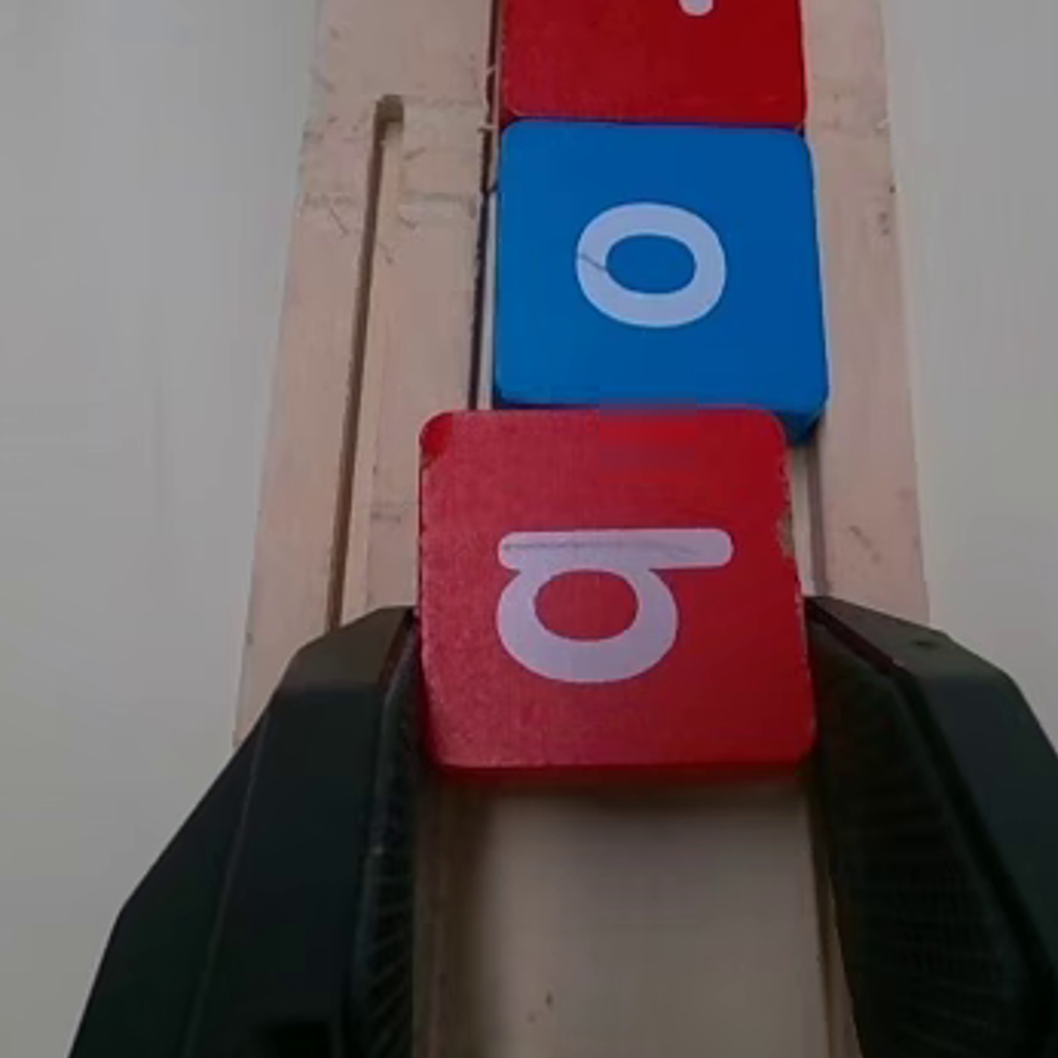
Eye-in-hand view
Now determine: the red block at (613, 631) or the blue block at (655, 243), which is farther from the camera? Looks like the blue block.
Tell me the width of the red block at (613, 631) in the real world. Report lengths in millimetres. About 29 millimetres, judging by the image.
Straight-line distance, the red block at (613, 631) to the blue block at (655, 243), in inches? About 1.6 inches.
